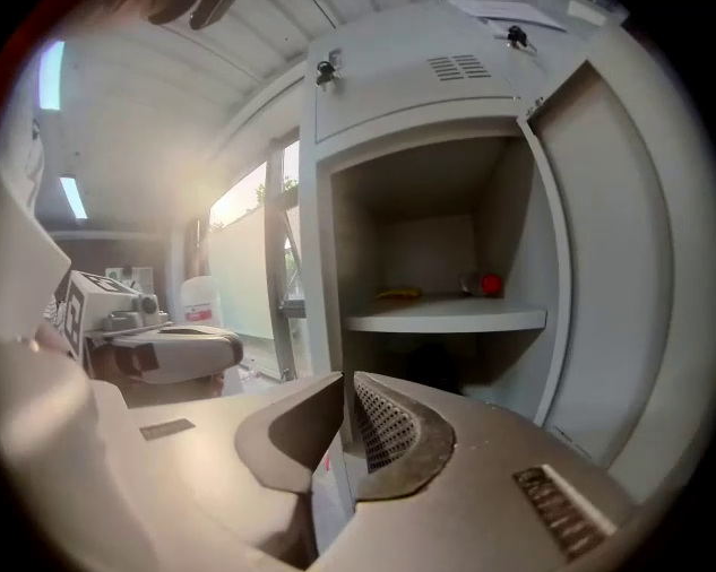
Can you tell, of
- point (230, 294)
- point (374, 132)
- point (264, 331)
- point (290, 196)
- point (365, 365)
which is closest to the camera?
point (374, 132)

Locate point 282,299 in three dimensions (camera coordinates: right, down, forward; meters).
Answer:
(-0.598, 0.103, 1.280)

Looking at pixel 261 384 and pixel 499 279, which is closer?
pixel 499 279

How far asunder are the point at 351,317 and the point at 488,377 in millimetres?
401

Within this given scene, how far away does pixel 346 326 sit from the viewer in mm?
239

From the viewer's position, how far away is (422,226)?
51.9 centimetres

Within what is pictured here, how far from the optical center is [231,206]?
170.5cm

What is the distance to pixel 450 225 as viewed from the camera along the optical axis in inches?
19.04

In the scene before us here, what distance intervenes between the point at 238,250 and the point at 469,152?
2.016 meters

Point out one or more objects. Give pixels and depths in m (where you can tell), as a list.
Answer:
- white water jug (199, 302)
- grey locker (424, 167): 0.227 m

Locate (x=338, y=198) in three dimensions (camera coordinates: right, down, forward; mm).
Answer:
(-29, -133, 242)

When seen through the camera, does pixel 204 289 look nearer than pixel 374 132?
No

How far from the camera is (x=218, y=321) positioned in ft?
3.074

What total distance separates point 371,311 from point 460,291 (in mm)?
355

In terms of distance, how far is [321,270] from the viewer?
0.202 metres

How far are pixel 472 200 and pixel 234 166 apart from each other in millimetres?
2363

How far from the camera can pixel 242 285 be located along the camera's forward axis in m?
1.536

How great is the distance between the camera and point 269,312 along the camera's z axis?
4.367ft
